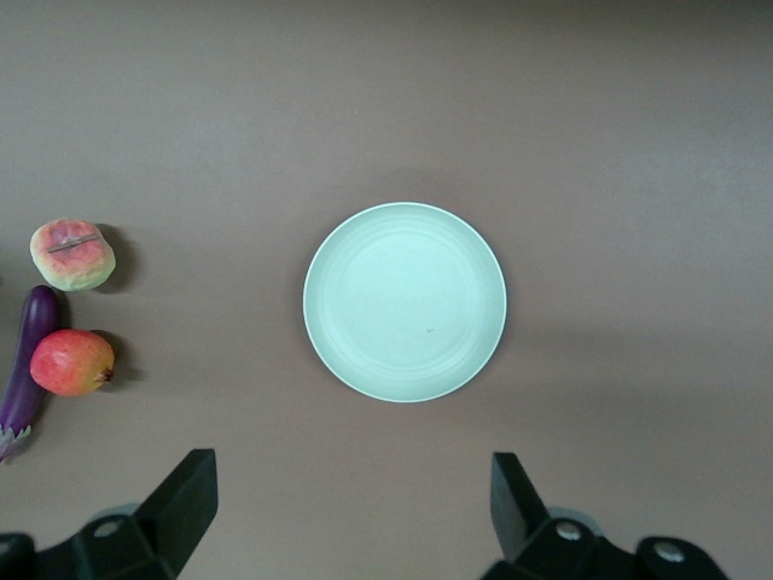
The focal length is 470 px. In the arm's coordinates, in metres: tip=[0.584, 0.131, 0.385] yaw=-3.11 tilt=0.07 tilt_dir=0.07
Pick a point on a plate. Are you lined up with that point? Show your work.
Plate: pixel (406, 296)
Where the gripper would land: (399, 304)
Error right in the image ≈ 0.007 m
Error up in the image ≈ 0.009 m
Image right, in the arm's axes = (cos(yaw), sin(yaw)) = (cos(-3.11), sin(-3.11)) = (-1.000, -0.032)
Image up, in the arm's axes = (-sin(yaw), cos(yaw)) = (0.032, -1.000)
Move = error right × image right + error up × image up = 0.007 × (-1.000, -0.032) + 0.009 × (0.032, -1.000) = (-0.007, -0.009) m
Target = tip + move = (0.584, 0.131) + (-0.007, -0.009) = (0.577, 0.122) m
Distance to move = √((-0.007)² + (-0.009)²) = 0.011 m
Lined up (within 0.02 m)? 0.011 < 0.02, so yes
